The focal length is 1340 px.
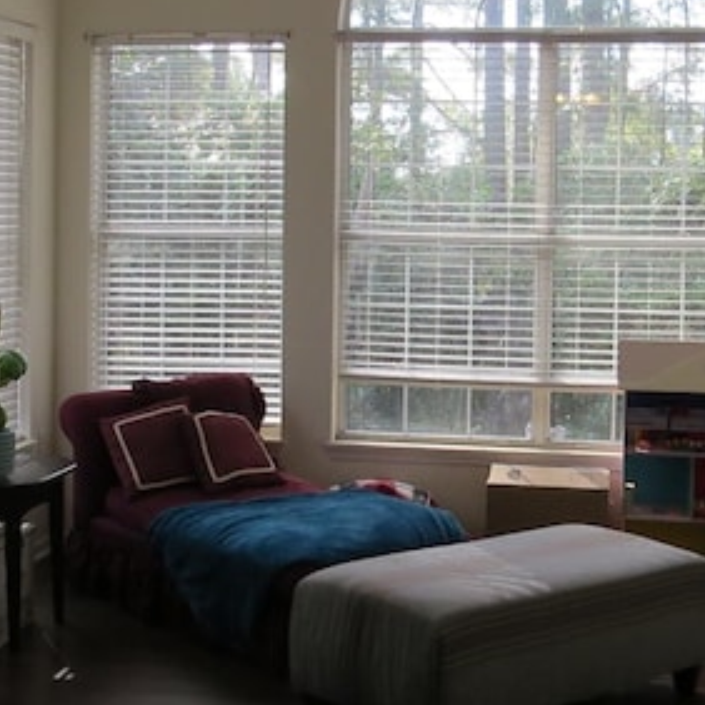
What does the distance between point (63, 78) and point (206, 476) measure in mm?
2091

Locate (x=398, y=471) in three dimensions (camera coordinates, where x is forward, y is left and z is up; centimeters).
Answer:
(632, -22, -55)

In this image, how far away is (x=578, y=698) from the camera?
14.0 feet

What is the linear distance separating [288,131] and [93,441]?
1667 mm

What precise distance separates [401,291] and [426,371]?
40 centimetres

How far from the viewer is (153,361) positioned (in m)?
6.56

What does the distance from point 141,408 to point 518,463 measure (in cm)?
173

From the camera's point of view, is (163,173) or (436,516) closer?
(436,516)

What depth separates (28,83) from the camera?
6.13 m

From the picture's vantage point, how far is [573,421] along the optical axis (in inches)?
248

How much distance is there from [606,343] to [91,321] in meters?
2.46

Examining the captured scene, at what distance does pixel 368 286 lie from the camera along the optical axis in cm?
639

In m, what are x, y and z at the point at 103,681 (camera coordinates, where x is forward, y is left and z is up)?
(4.75, 0.85, -1.12)

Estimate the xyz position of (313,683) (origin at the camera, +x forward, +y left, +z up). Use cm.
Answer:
(432, 12, -103)

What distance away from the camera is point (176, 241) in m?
6.47

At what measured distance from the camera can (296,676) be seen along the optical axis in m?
4.38

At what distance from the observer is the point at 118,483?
5.88 m

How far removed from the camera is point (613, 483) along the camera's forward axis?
5.98 meters

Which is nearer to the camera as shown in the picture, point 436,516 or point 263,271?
point 436,516

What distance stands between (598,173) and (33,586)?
3.04m
